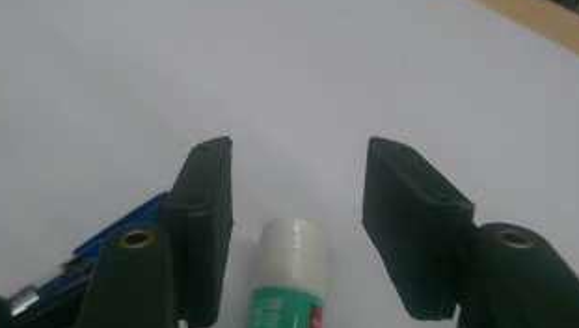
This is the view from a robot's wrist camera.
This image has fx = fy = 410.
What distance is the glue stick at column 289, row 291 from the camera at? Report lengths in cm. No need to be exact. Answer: Roughly 13 centimeters.
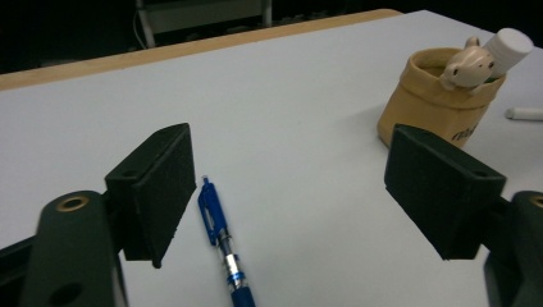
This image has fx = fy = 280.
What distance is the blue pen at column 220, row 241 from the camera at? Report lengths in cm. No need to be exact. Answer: Roughly 19 centimeters.
